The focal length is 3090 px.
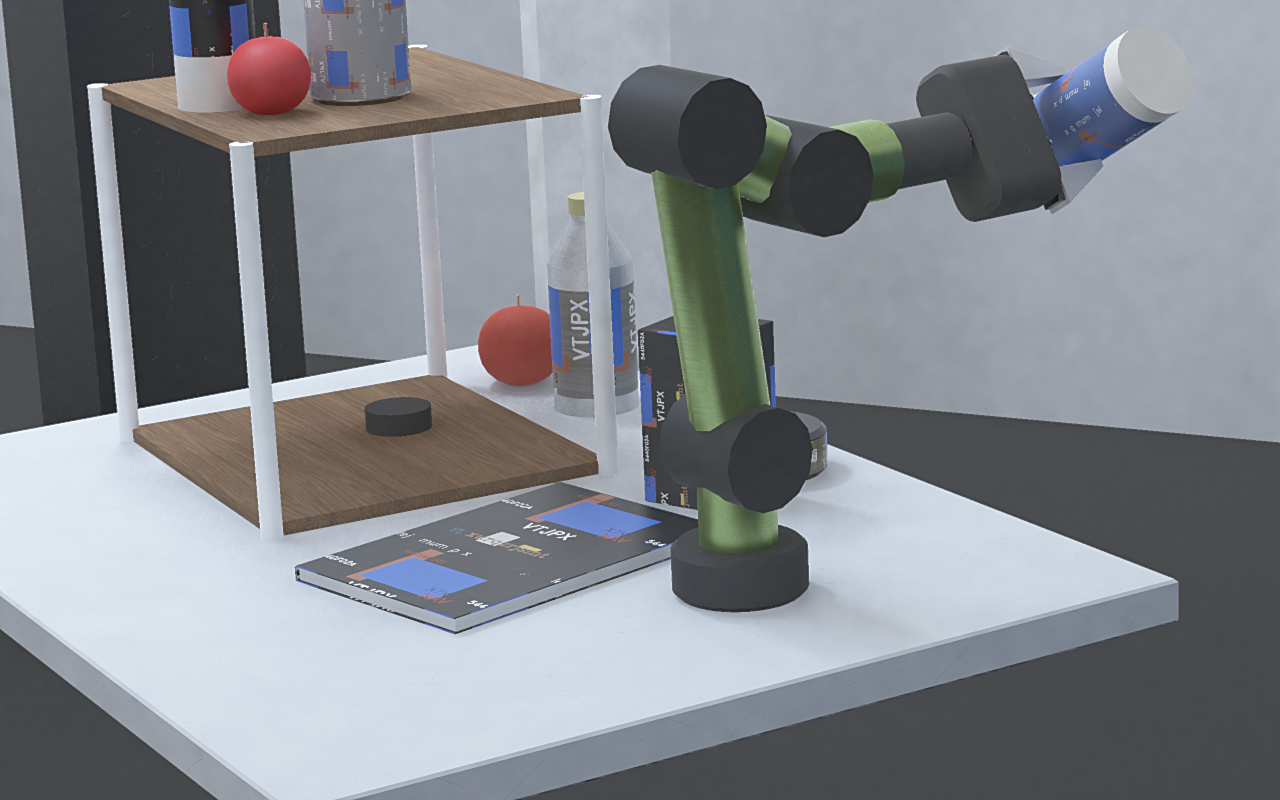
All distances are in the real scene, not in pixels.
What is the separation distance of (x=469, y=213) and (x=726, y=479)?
365.8 cm

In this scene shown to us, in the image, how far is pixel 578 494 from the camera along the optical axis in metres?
2.217

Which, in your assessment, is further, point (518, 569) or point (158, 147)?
point (158, 147)

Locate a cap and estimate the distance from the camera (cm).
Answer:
(398, 416), 238.1 cm

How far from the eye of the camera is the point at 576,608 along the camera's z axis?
2014 millimetres

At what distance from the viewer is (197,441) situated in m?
2.397

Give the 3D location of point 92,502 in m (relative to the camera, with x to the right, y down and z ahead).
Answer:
(-0.406, 0.076, 2.288)

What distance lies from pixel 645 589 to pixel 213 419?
1.795 feet

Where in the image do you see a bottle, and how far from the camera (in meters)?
[576, 319], 2.432 meters

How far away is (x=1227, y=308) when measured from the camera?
4.975m

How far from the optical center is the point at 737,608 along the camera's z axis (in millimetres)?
1988

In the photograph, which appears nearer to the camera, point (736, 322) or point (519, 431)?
point (736, 322)

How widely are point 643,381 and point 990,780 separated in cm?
162.3

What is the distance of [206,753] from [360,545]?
34.2cm

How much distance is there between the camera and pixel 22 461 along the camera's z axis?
2401 mm

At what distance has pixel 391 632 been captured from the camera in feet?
6.510

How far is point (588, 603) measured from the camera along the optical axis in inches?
79.61

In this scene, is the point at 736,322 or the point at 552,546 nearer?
the point at 736,322

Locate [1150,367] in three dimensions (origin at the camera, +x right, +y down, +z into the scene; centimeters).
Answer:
(83.7, -5.3, 506.2)
